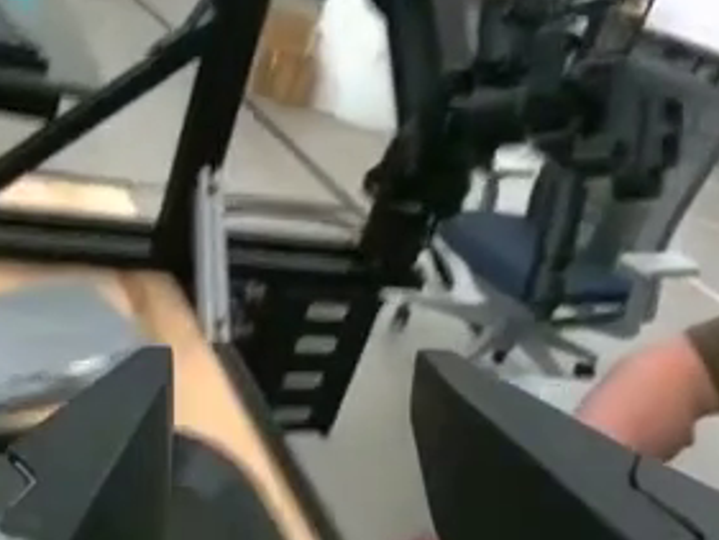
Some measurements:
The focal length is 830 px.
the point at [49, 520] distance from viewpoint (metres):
0.059
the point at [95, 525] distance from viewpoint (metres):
0.063
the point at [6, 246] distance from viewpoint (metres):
0.685
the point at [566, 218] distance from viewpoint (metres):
0.686
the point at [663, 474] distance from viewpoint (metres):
0.075
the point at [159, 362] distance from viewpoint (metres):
0.097
